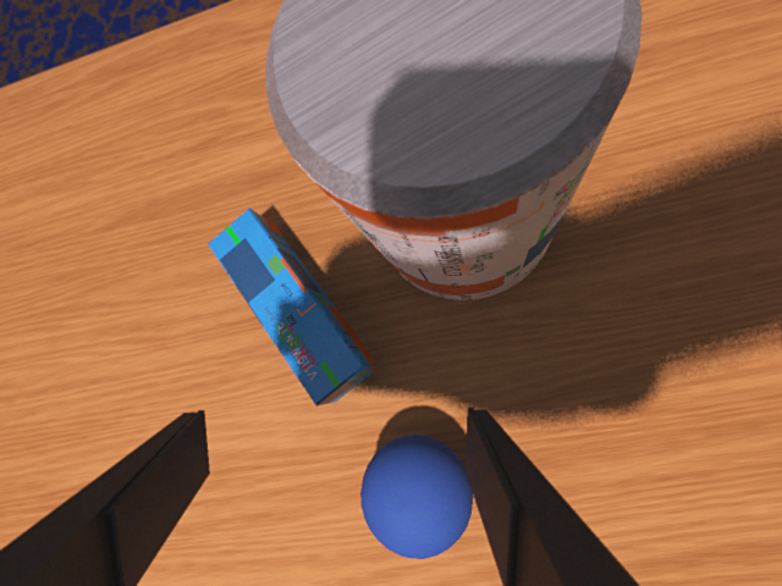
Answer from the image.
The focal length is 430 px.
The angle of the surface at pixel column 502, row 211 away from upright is 0 degrees.
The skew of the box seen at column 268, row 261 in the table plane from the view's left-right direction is 52 degrees.
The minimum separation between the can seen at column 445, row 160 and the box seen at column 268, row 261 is 3.2 centimetres.
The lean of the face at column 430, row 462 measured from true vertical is 39 degrees.
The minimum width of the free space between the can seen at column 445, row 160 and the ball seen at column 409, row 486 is 5.4 centimetres.
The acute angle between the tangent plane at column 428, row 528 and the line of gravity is 65 degrees.
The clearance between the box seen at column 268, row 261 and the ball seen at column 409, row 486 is 2.7 centimetres.
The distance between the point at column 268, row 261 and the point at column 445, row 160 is 11.8 centimetres.
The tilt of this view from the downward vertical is 16 degrees.
